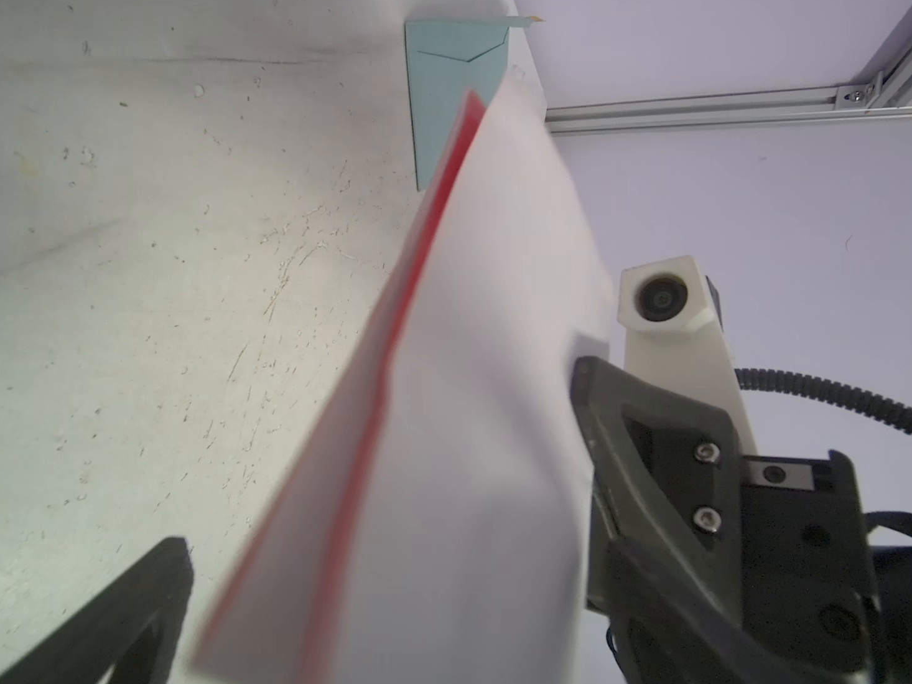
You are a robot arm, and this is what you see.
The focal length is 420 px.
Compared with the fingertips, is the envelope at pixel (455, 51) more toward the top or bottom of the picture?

The envelope at pixel (455, 51) is nearer the top of the picture than the fingertips.

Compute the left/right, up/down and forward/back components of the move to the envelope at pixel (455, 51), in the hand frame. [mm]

That's 47 millimetres right, 122 millimetres up and 366 millimetres forward.

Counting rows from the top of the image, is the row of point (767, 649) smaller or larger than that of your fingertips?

The row number is larger for point (767, 649).

